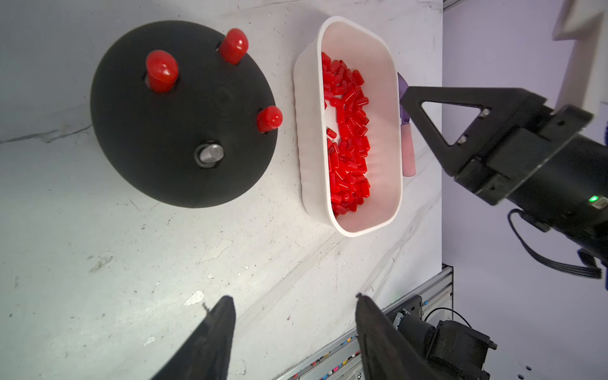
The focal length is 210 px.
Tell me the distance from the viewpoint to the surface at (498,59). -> Roughly 53.7 cm.
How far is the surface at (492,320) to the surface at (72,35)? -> Roughly 92.3 cm.
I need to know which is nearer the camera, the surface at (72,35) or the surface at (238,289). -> The surface at (72,35).
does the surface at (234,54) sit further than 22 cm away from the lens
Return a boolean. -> False
